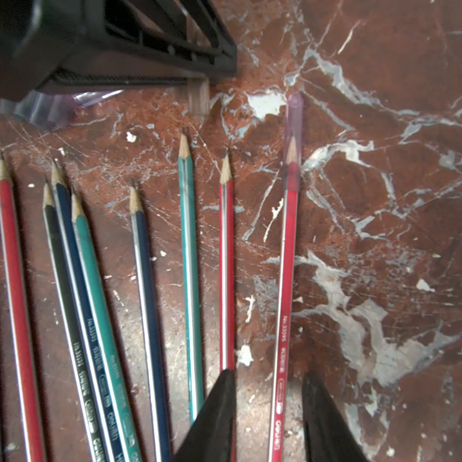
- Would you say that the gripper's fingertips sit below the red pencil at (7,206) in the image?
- Yes.
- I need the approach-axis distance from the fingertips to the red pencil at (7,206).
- Around 0.072 m to go.
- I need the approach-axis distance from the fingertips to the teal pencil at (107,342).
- Around 0.033 m to go.
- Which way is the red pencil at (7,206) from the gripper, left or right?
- My answer: left.
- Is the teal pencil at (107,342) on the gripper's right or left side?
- Left, that's it.
